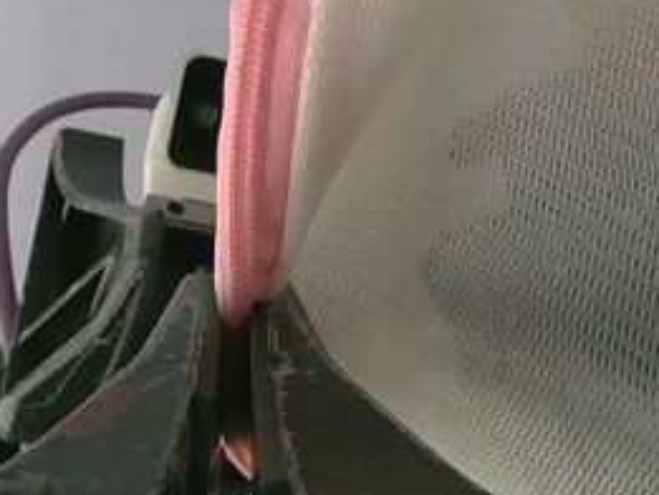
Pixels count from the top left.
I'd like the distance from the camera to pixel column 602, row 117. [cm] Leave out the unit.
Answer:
12.2
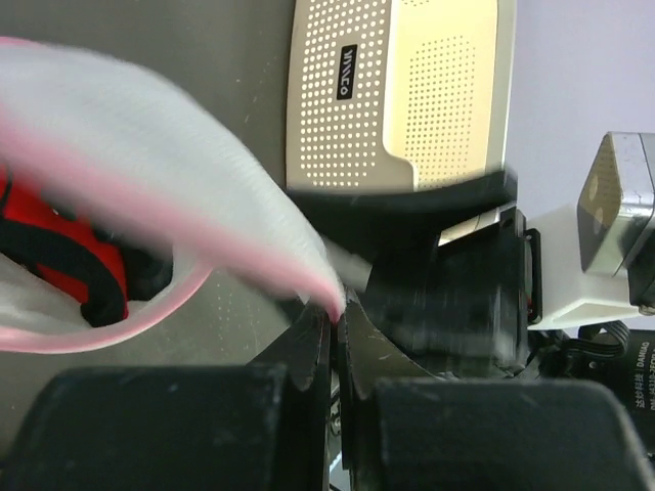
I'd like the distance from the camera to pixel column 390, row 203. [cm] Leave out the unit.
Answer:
19.7
